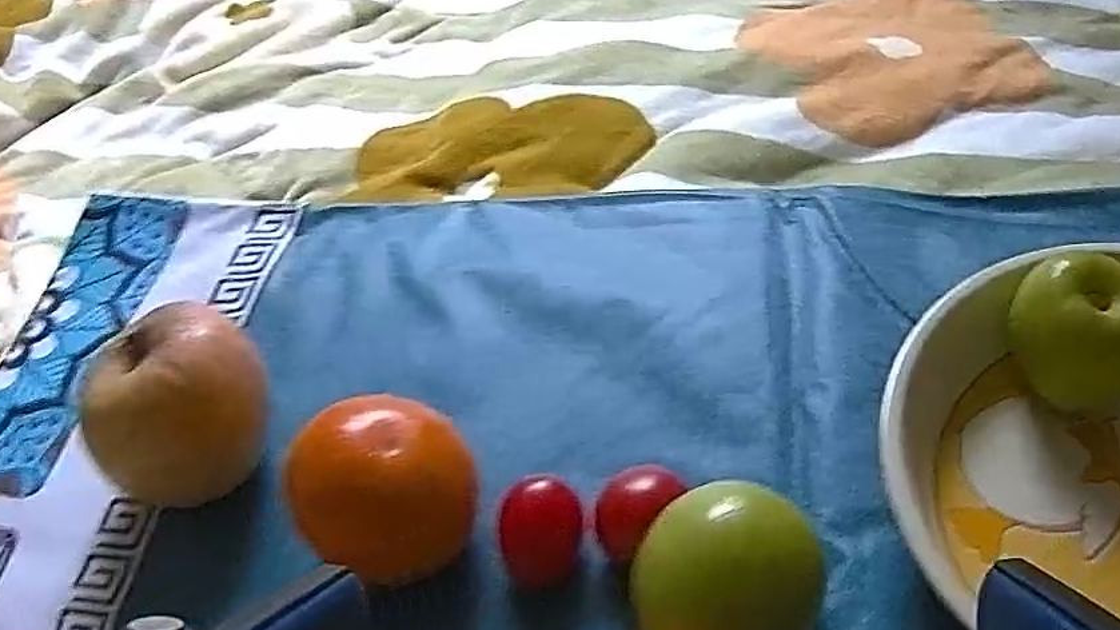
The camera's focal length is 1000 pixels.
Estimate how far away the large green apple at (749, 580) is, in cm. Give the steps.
True size ≈ 5.2 cm
Edge pixels: (637, 553), (822, 598)
Apparent size = √((822 − 637)² + (598 − 553)²) = 190 px
Distance = focal length × true size / apparent size = 1000 × 5.2 / 190 = 27.4 cm
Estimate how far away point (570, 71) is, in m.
0.879
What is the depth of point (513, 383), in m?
0.374
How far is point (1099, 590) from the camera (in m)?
0.288
